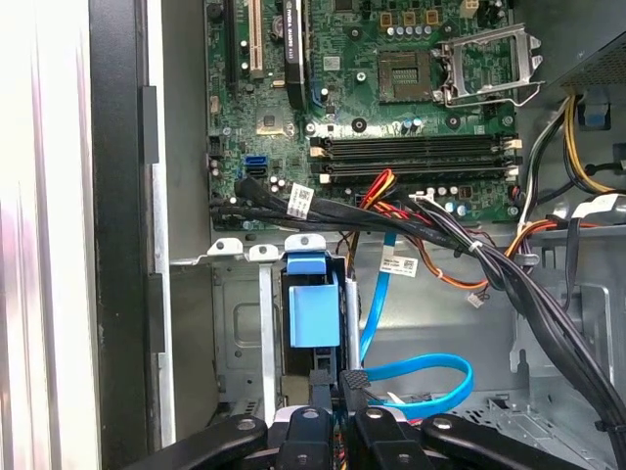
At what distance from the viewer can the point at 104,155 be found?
0.15 m

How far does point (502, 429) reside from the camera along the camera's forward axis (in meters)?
0.27

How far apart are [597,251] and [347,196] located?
0.16 m

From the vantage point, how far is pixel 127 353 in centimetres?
14.9

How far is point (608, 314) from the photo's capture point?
0.709 feet

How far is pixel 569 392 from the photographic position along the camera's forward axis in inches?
10.30

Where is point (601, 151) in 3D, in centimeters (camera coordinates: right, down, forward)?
(23.8, -7.2, 31.4)

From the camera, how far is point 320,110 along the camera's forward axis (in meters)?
0.31

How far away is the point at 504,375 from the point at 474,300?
0.07 m

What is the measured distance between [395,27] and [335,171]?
0.13m

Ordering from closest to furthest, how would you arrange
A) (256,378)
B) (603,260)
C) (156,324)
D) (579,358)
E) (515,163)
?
1. (156,324)
2. (579,358)
3. (603,260)
4. (515,163)
5. (256,378)

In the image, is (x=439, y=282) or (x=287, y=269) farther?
(x=439, y=282)

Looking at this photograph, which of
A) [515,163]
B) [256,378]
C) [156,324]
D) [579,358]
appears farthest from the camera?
[256,378]

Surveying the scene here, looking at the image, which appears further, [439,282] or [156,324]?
[439,282]

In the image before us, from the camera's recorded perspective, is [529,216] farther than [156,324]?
Yes

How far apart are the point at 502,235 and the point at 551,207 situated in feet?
0.15

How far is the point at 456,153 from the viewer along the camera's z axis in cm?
29.9

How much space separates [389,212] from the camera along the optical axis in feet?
0.83

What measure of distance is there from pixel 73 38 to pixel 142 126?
25.5 cm

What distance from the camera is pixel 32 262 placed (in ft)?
1.07

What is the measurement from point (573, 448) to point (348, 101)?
28.6 centimetres

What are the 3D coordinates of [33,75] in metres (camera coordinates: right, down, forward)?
(-0.237, -0.139, 0.328)

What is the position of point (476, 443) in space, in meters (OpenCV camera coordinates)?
(0.043, 0.052, 0.098)
